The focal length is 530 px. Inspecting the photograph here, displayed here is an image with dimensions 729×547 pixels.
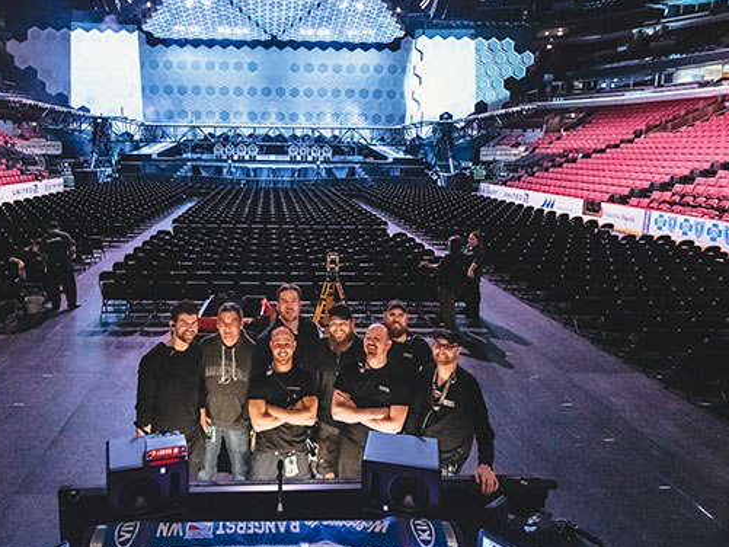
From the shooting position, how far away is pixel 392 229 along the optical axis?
19.2m

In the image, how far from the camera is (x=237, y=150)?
35.0m

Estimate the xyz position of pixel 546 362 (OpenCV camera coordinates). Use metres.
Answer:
(2.41, 1.18, 7.85)

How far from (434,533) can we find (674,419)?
5.07 m

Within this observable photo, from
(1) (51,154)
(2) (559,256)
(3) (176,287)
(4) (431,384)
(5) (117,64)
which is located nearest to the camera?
(4) (431,384)

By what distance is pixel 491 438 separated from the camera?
362cm

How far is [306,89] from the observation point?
1615 inches

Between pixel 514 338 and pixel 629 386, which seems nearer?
pixel 629 386

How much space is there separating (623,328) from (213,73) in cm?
3836

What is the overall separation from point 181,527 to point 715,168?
23255 mm

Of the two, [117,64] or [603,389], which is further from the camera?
[117,64]

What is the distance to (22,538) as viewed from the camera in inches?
141

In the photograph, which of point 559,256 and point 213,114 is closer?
point 559,256

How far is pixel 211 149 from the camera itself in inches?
1388

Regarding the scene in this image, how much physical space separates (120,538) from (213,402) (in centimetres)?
174

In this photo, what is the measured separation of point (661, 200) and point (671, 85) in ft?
40.6

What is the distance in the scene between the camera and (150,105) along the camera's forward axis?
127 ft

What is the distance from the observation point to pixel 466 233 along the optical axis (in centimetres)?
1521

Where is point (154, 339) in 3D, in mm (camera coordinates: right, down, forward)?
(-3151, 982, 7737)

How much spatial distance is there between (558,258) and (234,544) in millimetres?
10527

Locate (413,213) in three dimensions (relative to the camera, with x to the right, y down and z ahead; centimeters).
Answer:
(166, -222, 1941)

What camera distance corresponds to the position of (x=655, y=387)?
7.24 metres

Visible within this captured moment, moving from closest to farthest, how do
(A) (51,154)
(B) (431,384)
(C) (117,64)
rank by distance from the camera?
(B) (431,384) < (A) (51,154) < (C) (117,64)
